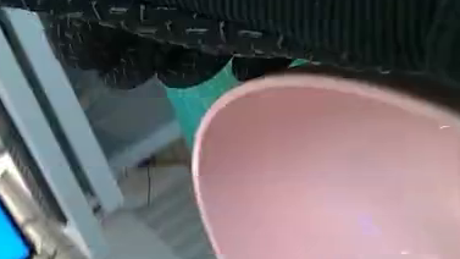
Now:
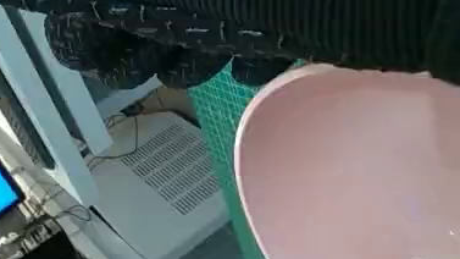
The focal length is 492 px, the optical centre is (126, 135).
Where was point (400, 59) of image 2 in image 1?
on the gripper
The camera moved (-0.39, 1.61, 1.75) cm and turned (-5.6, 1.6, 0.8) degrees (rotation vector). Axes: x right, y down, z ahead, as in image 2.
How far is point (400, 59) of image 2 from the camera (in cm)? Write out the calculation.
Same point in image 1: it moves with the camera, so can't triangulate
Estimated depth ≈ 5.6 cm
